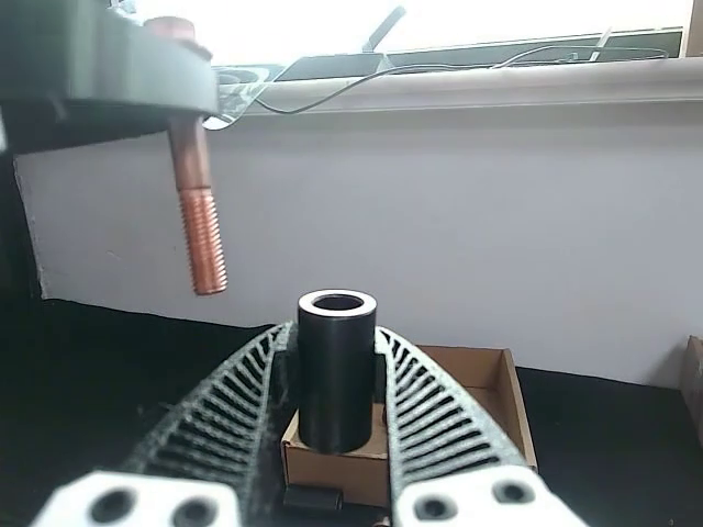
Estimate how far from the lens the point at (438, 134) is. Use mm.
447 millimeters.

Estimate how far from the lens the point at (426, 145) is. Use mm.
453 millimeters.

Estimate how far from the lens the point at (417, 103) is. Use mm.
425 millimeters.

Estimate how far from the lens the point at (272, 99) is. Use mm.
463 millimeters.

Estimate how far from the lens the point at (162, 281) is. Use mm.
601 millimeters.

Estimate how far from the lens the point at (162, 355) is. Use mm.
542 millimeters.

